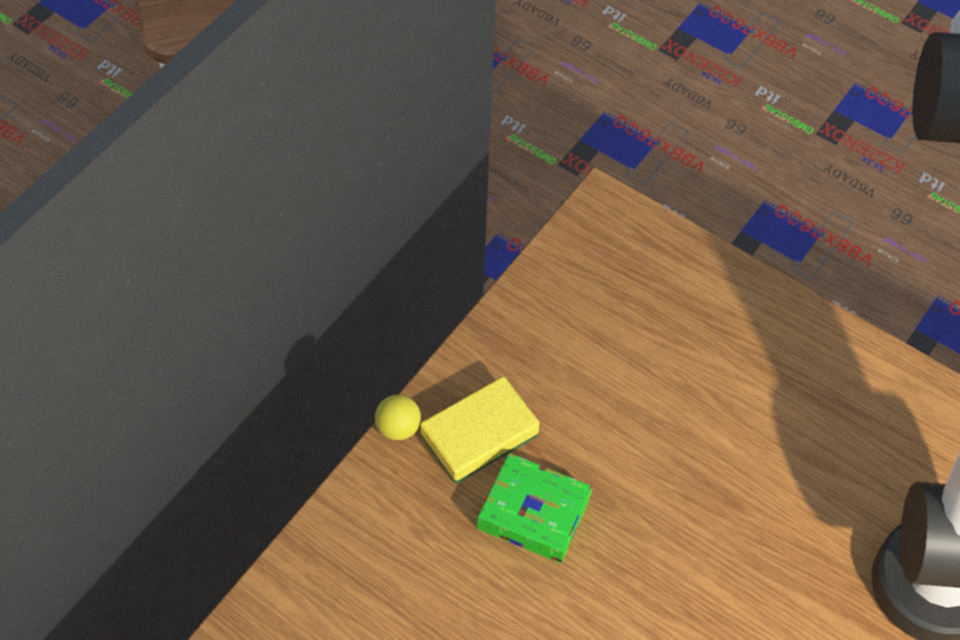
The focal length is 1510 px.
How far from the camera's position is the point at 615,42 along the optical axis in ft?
8.281

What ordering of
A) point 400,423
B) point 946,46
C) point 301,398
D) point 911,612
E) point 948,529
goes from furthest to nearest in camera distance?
point 301,398 > point 400,423 > point 911,612 > point 948,529 > point 946,46

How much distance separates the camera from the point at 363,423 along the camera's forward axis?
73.41 inches

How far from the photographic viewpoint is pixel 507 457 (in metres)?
1.396

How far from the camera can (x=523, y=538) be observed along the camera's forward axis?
53.54 inches

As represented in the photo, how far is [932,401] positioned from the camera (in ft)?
4.820

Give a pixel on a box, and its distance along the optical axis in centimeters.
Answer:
[534, 508], 136.9 centimeters

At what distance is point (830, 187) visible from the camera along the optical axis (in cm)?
237.3

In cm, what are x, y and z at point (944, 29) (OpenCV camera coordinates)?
(78.7, -49.2, 255.5)

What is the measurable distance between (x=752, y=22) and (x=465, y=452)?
1397 millimetres

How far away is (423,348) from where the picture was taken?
190.8 cm

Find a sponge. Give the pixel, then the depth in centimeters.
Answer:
(479,429), 141.2 centimeters

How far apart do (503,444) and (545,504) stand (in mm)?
73

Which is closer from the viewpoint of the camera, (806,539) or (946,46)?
(946,46)

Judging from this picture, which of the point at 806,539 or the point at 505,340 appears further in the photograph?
the point at 505,340

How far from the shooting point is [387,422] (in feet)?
4.606

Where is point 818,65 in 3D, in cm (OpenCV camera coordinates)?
(56.2, -42.3, 250.6)

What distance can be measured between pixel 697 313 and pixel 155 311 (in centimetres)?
55.0

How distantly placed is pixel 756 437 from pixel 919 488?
20.7 centimetres
